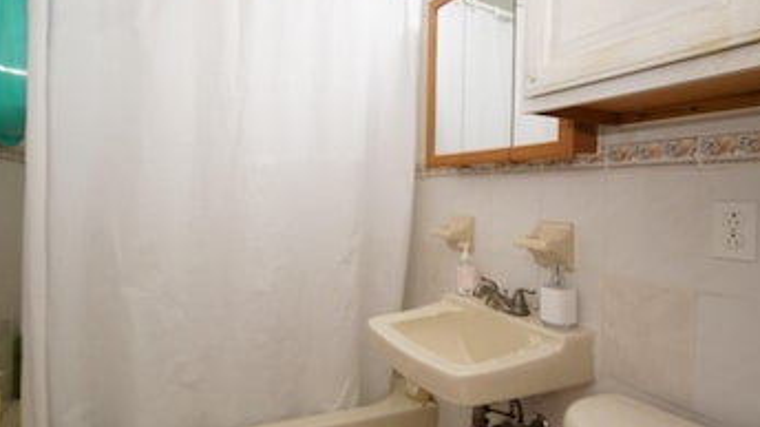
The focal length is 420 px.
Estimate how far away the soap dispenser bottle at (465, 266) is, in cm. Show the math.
Edges: (467, 242), (466, 295)
True size ≈ 16.1 cm
Size in pixels = sqrt((467 - 466)^2 + (295 - 242)^2) = 53 px
Depth = focal length * true size / size in pixels = 420 * 16.1 / 53 = 127.6 cm
